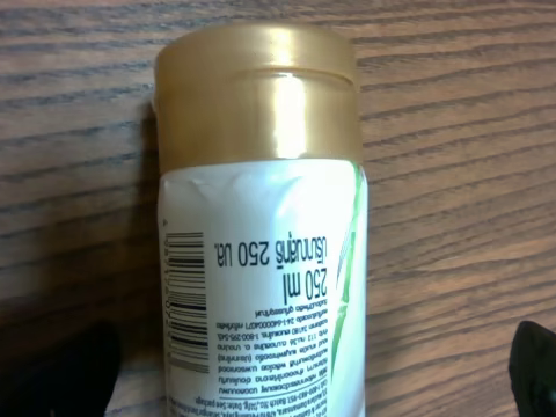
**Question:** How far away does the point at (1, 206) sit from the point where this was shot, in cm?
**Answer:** Looks like 9.5 cm.

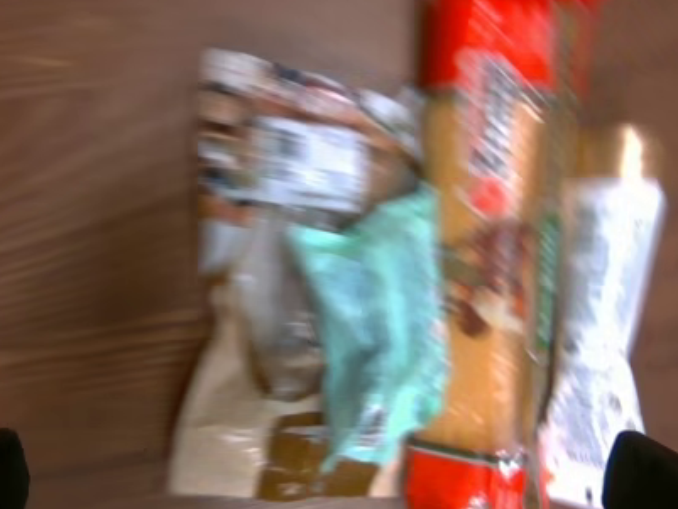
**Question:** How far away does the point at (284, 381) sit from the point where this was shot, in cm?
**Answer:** Looks like 26.8 cm.

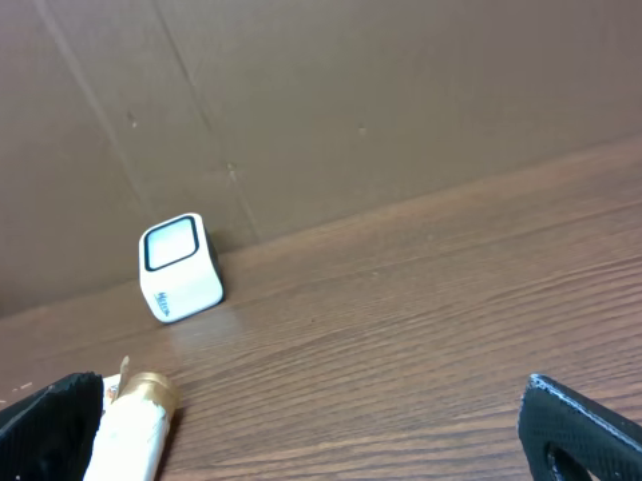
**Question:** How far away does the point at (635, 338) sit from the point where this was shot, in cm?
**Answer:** Looks like 30.5 cm.

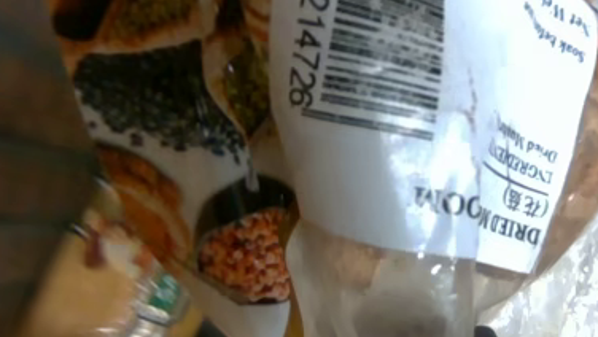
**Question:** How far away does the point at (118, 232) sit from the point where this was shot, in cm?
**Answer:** Looks like 28.6 cm.

